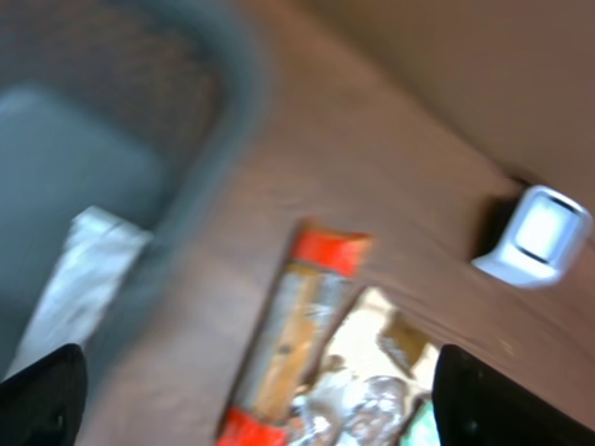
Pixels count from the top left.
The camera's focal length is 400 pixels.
Is the separation between the orange-ended long packet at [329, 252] and the tool tip below 200 mm? Write 1 for yes and 0 for no.
=> 0
